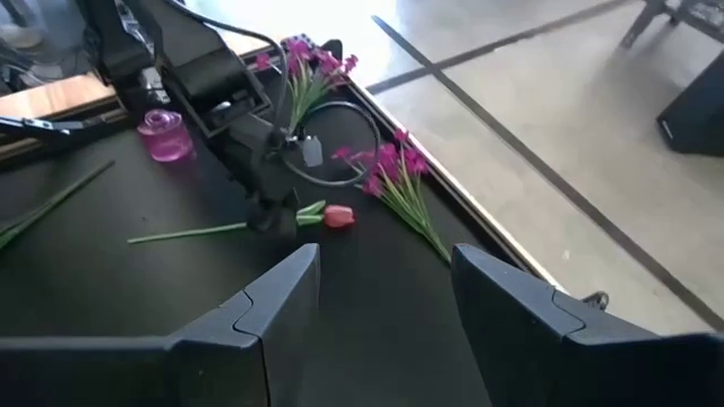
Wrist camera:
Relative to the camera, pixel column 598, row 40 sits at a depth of 242.2 centimetres.
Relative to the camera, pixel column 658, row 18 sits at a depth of 249.5 centimetres.
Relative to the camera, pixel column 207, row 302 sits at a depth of 50.5 centimetres.
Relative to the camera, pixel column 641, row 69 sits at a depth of 227.8 centimetres.
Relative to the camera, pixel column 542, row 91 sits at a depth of 211.0 centimetres.
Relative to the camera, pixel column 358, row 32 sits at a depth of 229.2 centimetres.
